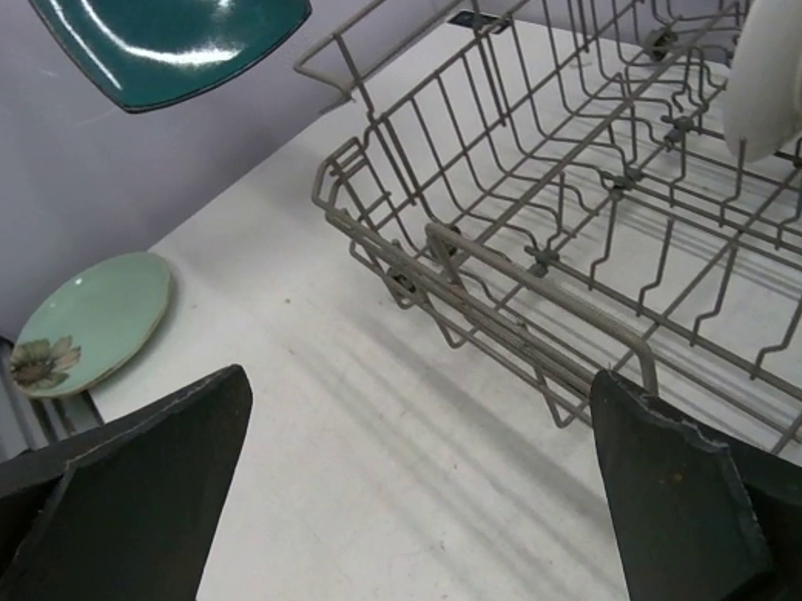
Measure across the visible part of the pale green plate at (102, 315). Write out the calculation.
Actual size ~ 20.0 cm
Opposite edges: (19, 387), (165, 262)
Size in the image = sqrt((165 - 19)**2 + (387 - 262)**2) = 192 px
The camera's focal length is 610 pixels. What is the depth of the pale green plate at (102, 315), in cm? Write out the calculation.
Depth = focal length * actual size / size in the image = 610 * 20.0 / 192 = 63.5 cm
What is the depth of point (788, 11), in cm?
35.1
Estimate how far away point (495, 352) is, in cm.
49.5
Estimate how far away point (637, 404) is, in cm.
11.8
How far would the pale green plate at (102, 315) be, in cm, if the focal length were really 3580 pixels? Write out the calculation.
Depth = focal length * actual size / size in the image = 3580 * 20.0 / 192 = 372.9 cm
